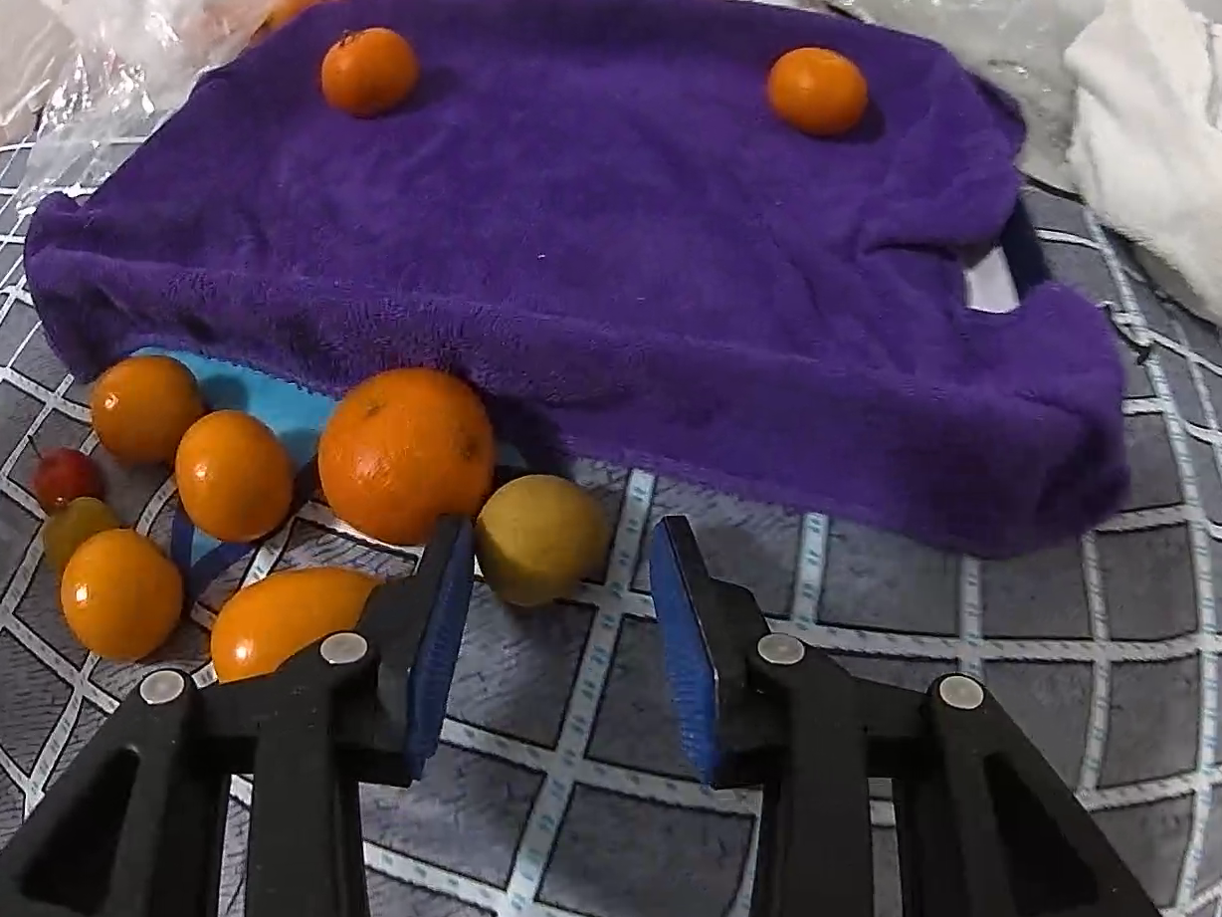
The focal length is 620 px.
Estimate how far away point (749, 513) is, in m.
0.135
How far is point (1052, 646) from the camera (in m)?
0.101
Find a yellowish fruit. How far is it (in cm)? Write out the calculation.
Position in the image: (540, 528)
Edge pixels: (489, 584), (586, 491)
Apparent size = sqrt((586 - 489)**2 + (584 - 491)**2) = 134 px
Real size ~ 2.7 cm
Depth = focal length * real size / apparent size = 620 * 2.7 / 134 = 12.5 cm
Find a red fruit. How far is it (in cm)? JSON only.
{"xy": [65, 474], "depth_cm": 13.5}
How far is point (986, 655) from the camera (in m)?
0.104
